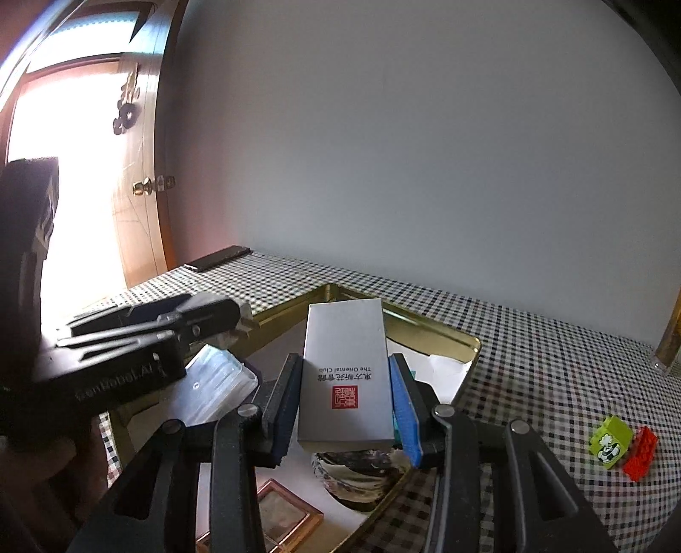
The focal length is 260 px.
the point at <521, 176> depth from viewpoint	12.3 in.
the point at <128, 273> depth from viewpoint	40.8 in.
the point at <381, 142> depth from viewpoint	16.1 in.
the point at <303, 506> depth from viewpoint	4.5 in.
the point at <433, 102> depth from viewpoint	13.1 in.
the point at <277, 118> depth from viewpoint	19.3 in.
